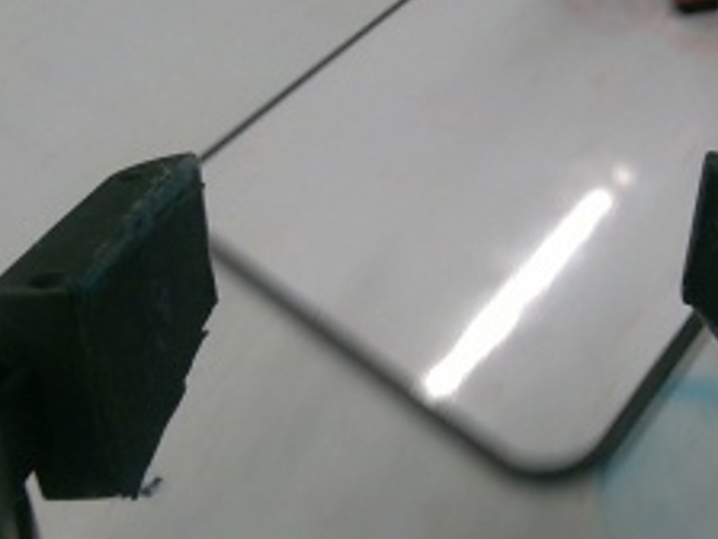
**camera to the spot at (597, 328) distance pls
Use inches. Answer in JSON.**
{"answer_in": 6.5}

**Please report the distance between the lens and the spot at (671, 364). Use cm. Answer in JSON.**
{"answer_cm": 15.7}

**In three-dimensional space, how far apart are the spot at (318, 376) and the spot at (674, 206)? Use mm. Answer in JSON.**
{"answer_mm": 105}

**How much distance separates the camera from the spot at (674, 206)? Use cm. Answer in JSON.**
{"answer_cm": 18.2}

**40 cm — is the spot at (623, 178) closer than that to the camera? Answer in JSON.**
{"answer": true}

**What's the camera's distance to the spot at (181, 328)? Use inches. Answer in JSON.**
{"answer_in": 3.9}

